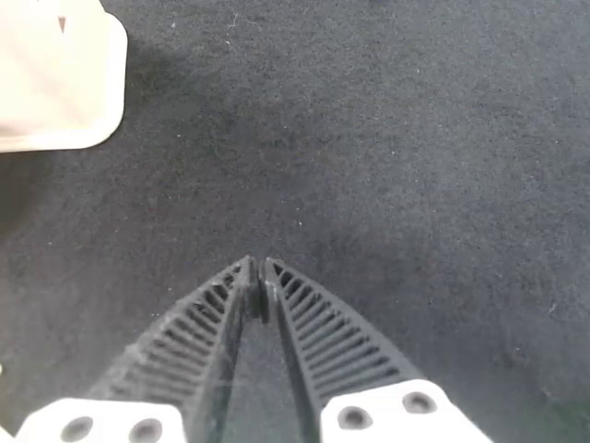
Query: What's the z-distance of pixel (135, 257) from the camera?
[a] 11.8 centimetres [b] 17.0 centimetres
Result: [b] 17.0 centimetres
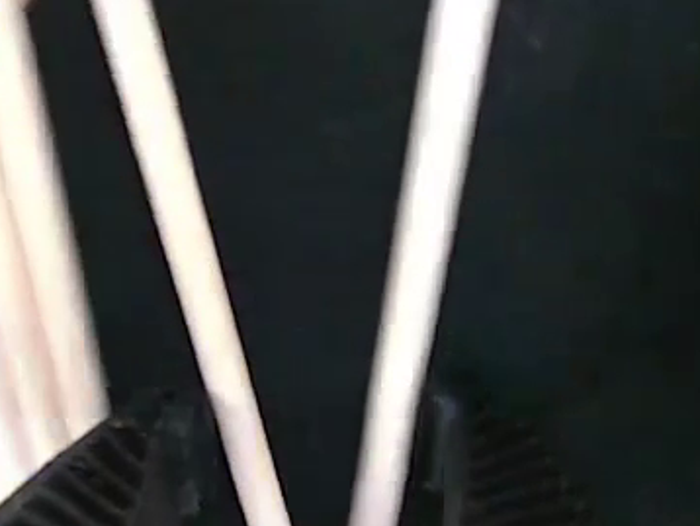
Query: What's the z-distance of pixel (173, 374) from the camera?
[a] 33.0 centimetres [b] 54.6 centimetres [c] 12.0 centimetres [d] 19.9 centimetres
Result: [c] 12.0 centimetres
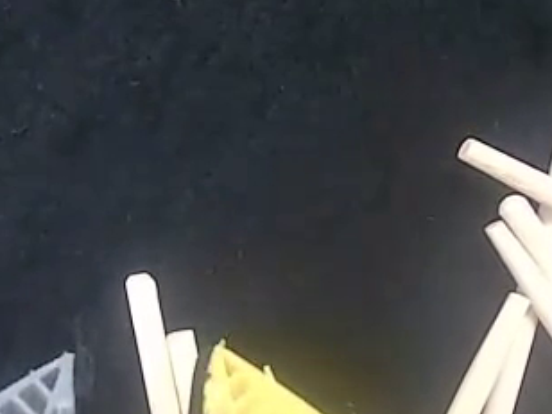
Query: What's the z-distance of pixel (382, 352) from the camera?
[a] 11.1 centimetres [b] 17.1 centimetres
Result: [b] 17.1 centimetres
